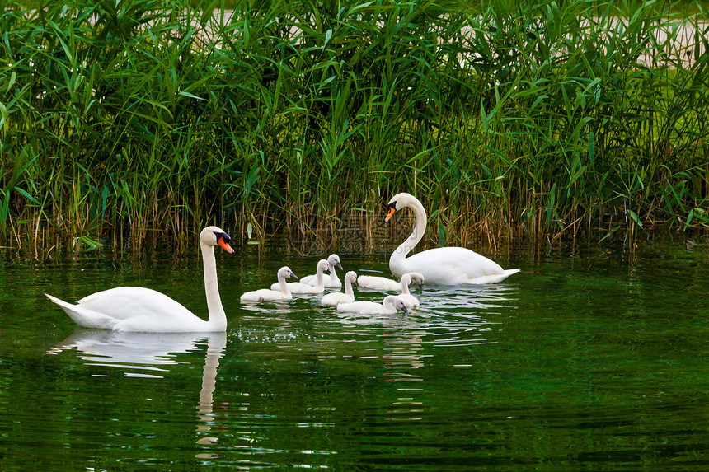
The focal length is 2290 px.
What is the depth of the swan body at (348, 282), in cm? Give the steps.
Endpoints: (322, 305), (355, 272)
Physical size ≈ 35.3 cm
Apparent size = √((355 - 322)² + (305 - 272)²) = 47 px
Depth = focal length · physical size / apparent size = 2290 · 35.3 / 47 = 1719.9 cm
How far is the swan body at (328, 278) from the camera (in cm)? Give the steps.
Endpoints: (299, 281), (340, 281)
Physical size ≈ 34.5 cm
Apparent size = 340 - 299 = 41 px
Depth = focal length · physical size / apparent size = 2290 · 34.5 / 41 = 1927.0 cm
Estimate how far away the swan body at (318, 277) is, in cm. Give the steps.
Endpoints: (289, 290), (328, 262)
Physical size ≈ 39.1 cm
Apparent size = √((328 - 289)² + (290 - 262)²) = 48 px
Depth = focal length · physical size / apparent size = 2290 · 39.1 / 48 = 1865.4 cm
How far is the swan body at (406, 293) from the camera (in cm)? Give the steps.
Endpoints: (414, 272), (408, 309)
Physical size ≈ 29.4 cm
Apparent size = √((414 - 408)² + (309 - 272)²) = 37 px
Depth = focal length · physical size / apparent size = 2290 · 29.4 / 37 = 1819.6 cm
